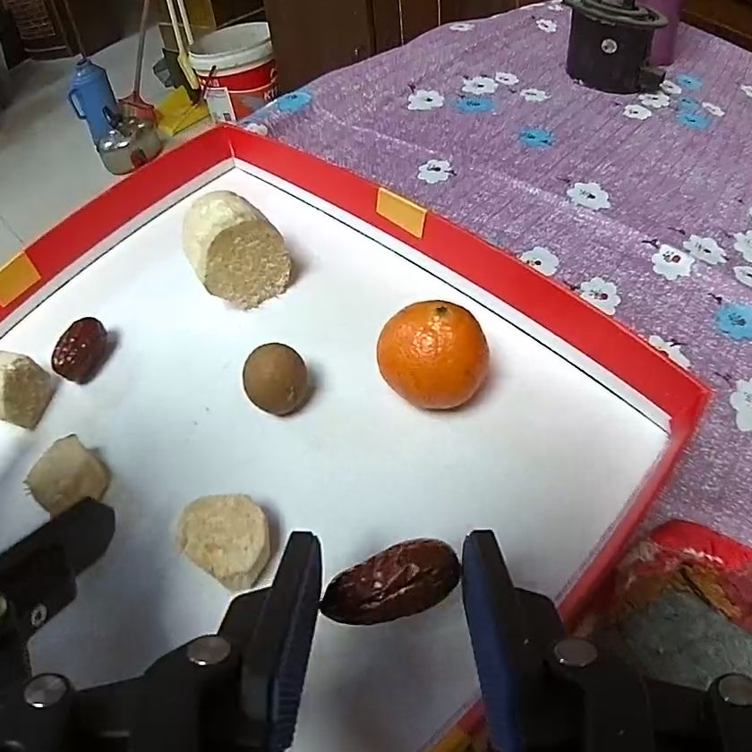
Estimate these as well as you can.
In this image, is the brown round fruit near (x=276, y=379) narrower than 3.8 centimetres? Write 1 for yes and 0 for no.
1
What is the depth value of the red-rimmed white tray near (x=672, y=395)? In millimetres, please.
162 millimetres
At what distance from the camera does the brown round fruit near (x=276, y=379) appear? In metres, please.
0.168 metres
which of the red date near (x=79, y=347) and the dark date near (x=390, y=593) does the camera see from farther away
the red date
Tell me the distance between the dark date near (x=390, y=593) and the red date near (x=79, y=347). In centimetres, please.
15.5 centimetres
